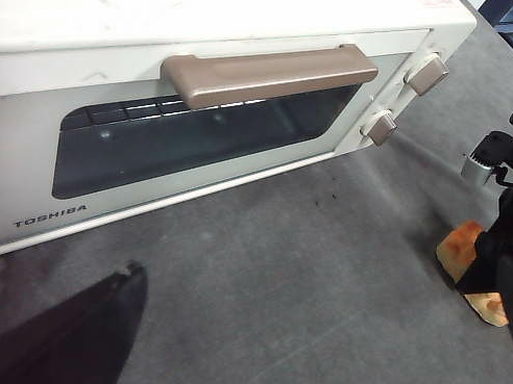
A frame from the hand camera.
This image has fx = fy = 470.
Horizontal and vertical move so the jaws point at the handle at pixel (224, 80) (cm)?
left 4.9 cm, up 2.7 cm

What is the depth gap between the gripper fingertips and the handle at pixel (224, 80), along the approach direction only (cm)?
12.3 cm

